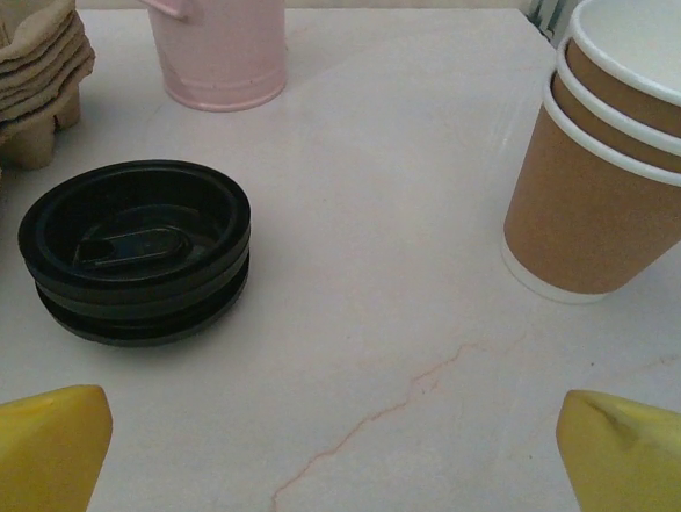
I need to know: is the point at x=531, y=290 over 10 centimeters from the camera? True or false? true
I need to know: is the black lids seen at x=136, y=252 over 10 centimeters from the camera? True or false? true
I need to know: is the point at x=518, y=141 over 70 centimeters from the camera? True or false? false
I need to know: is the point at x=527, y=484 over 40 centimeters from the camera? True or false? false
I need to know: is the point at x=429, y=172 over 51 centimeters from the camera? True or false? false
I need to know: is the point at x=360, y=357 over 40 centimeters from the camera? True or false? false
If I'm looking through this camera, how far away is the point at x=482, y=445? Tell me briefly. Estimated at 18.2 centimeters.
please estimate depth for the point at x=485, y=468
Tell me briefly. 17.7 centimeters, roughly.
